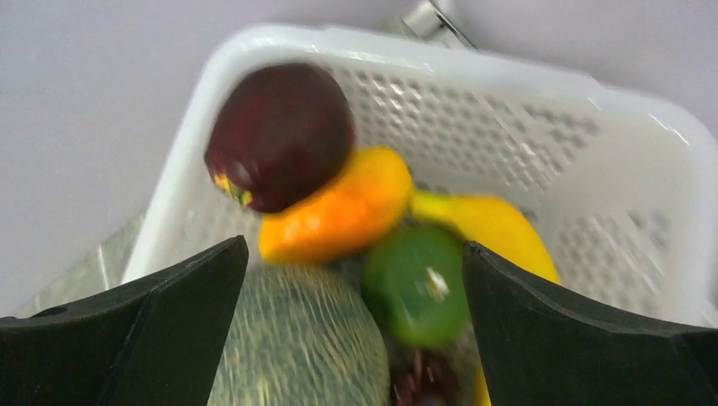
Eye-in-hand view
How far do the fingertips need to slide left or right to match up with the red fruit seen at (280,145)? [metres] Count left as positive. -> +0.036
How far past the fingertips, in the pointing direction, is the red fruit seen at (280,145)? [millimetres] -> 55
